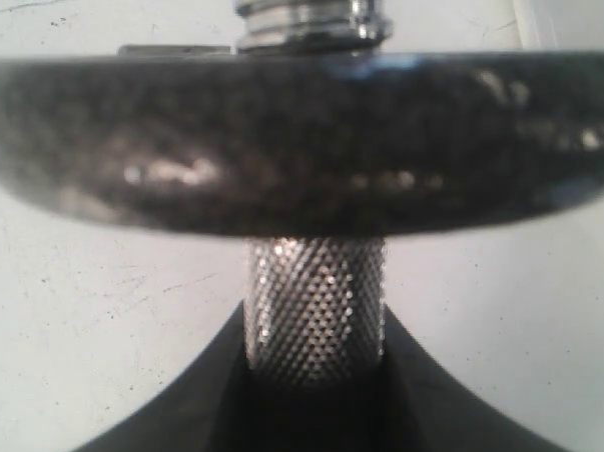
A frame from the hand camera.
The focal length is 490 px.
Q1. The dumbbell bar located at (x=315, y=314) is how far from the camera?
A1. 82 mm

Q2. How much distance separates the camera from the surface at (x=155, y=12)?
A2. 174 mm

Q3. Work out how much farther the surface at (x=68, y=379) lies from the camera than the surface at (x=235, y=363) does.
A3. 78 mm

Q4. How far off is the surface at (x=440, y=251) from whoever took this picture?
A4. 182 mm

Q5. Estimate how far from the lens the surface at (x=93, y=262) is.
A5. 165 mm

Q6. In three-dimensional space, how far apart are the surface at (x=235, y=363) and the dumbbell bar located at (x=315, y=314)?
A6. 16 mm

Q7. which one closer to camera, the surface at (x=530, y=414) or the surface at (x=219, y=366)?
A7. the surface at (x=219, y=366)

